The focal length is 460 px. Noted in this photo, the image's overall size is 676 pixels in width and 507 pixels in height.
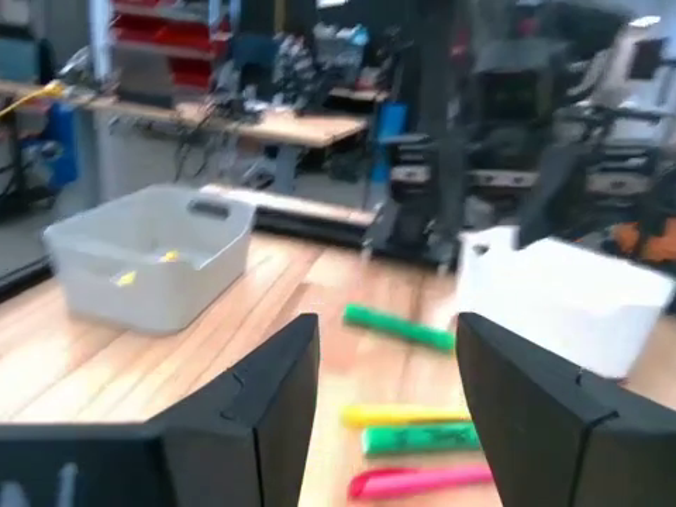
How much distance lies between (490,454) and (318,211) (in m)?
0.70

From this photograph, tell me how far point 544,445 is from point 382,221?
64.0 cm

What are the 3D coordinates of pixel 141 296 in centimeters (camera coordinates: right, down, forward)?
(-17.4, 3.8, 40.7)

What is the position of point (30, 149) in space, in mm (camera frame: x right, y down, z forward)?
(-1882, -633, 2820)

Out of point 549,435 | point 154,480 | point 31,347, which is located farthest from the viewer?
point 31,347

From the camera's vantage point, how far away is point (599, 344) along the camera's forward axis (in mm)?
423

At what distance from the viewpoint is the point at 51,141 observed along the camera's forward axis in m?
3.05

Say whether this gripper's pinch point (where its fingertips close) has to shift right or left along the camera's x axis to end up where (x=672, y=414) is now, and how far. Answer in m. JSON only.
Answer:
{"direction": "right", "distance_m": 0.032}

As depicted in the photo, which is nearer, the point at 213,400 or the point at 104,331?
the point at 213,400

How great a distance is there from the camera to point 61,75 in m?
2.26

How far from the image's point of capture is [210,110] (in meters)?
2.02

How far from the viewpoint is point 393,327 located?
1.515 ft

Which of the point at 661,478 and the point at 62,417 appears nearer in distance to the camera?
the point at 661,478

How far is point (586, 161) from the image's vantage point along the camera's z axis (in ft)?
0.93

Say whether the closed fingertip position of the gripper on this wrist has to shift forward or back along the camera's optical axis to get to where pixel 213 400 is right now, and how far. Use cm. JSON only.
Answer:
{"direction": "back", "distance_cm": 4.3}

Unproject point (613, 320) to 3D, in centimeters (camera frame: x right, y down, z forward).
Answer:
(25.5, 6.2, 41.2)

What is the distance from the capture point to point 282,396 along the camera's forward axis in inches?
2.80

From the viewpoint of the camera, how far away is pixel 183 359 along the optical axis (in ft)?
1.31

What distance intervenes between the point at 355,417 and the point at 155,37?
15.699ft

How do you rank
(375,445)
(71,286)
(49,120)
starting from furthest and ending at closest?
(49,120), (71,286), (375,445)

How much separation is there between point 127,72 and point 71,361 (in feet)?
7.10

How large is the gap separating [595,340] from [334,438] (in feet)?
0.88

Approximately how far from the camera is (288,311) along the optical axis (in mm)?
490

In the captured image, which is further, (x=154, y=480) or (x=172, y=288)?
(x=172, y=288)

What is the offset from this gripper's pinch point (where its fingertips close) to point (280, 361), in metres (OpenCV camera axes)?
(-0.023, -0.001, -0.030)

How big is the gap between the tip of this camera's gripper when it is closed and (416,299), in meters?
0.45

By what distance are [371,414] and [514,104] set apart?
24.7cm
